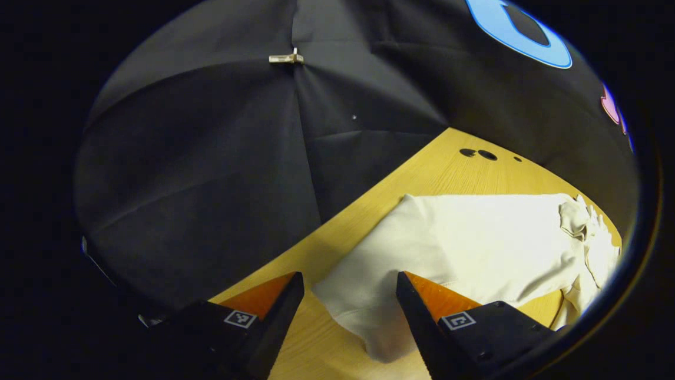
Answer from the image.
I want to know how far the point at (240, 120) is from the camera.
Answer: Around 37.5 centimeters
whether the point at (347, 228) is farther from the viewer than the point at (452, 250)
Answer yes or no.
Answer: Yes
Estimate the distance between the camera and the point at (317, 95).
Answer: Around 44.6 centimeters
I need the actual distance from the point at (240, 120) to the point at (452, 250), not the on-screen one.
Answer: Around 48.5 centimeters
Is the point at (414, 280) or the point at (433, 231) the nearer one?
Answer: The point at (414, 280)
